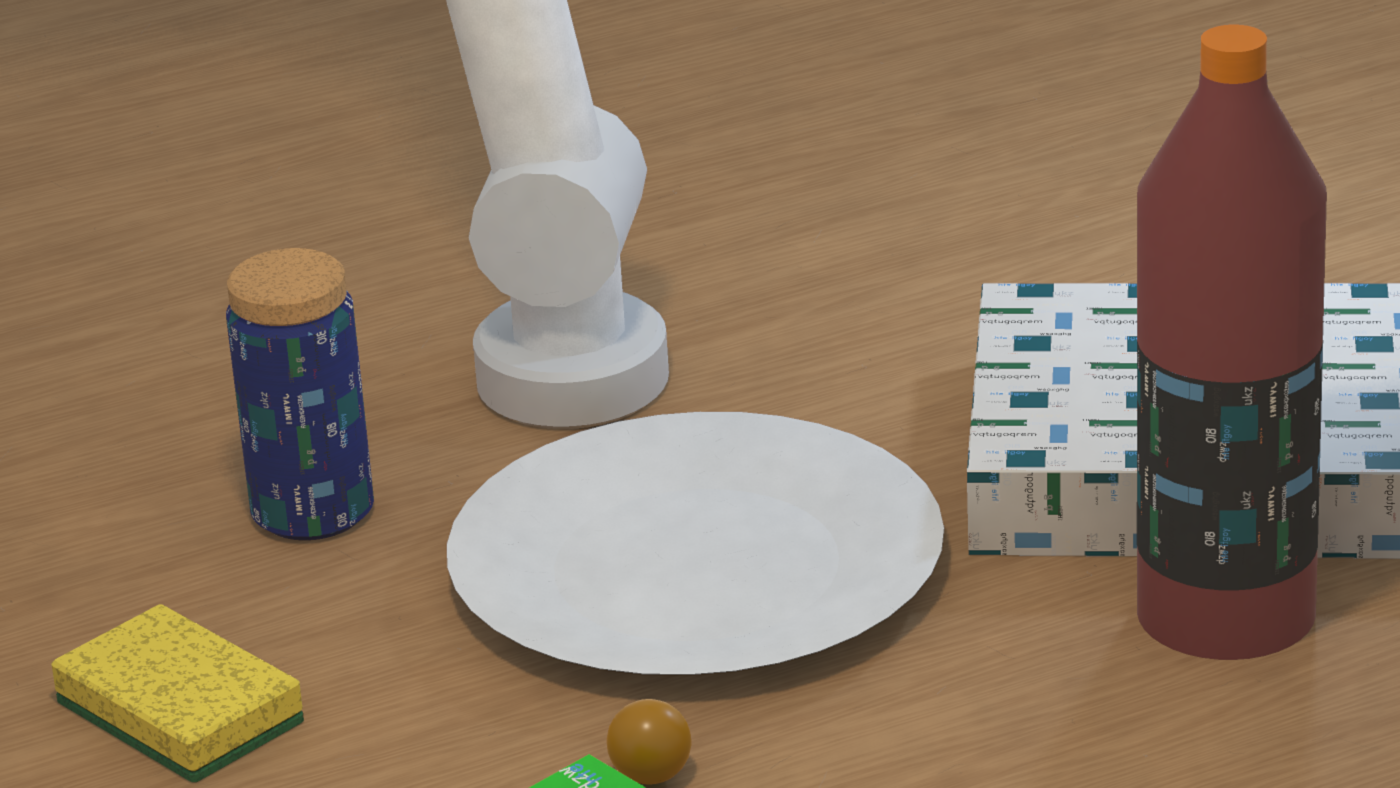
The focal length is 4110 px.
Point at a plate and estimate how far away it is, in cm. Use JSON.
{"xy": [695, 542], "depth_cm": 210.6}
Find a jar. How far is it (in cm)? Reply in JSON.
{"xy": [299, 394], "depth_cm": 208.6}
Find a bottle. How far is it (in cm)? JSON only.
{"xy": [1229, 367], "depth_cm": 191.4}
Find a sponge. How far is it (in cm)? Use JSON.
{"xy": [178, 692], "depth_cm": 197.2}
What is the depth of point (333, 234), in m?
2.437
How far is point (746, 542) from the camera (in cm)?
210.4
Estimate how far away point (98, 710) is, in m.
1.986
